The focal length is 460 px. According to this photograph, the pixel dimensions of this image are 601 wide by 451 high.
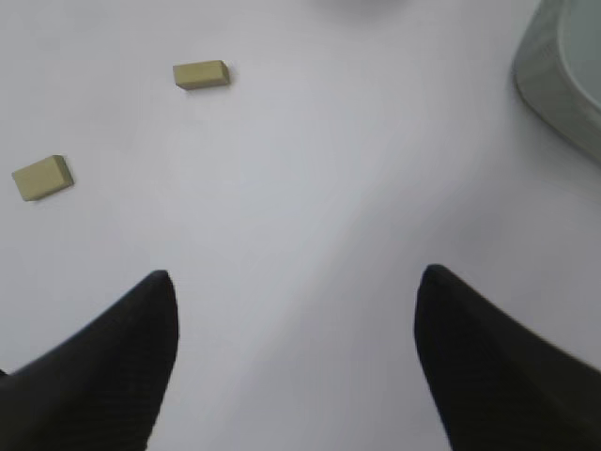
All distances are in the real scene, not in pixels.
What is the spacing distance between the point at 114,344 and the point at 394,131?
9.87 inches

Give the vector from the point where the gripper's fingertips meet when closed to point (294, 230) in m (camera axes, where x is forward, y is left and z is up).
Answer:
(0.190, 0.004, 0.010)

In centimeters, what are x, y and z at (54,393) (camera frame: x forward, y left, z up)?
(6.9, 3.7, -2.8)

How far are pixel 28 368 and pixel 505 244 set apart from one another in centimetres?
29.0

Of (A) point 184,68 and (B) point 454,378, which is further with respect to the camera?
(A) point 184,68

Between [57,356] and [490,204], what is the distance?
0.28 m

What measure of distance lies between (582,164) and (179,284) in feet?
0.91

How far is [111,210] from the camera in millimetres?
317

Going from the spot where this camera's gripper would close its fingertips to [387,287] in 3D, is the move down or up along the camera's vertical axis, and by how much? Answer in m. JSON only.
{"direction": "down", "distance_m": 0.027}

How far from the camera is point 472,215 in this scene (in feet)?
1.00

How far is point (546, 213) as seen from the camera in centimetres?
30.2

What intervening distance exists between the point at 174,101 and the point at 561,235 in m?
0.27

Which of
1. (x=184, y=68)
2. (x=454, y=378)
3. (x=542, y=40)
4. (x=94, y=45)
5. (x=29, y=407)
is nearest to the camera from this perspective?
(x=29, y=407)

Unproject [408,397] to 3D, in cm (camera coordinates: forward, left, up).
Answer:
(31.4, -7.2, -12.8)

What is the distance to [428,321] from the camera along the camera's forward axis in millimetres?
111

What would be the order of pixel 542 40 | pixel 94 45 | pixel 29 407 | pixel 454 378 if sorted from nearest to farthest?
pixel 29 407
pixel 454 378
pixel 542 40
pixel 94 45

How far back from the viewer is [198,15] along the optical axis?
1.006ft

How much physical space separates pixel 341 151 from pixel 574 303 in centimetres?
18.2

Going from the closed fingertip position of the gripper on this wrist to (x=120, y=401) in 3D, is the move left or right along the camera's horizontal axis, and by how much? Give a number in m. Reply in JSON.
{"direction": "left", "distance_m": 0.033}

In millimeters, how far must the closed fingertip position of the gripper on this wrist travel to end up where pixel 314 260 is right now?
191

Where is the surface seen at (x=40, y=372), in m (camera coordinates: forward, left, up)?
(0.075, 0.042, -0.027)

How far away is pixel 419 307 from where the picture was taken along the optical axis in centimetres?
11.8

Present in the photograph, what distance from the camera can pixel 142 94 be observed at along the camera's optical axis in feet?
1.02

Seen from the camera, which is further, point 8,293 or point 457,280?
point 8,293

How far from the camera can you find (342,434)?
317 millimetres

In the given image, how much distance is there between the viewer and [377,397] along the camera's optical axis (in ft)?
1.03

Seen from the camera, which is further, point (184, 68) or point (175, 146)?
point (175, 146)
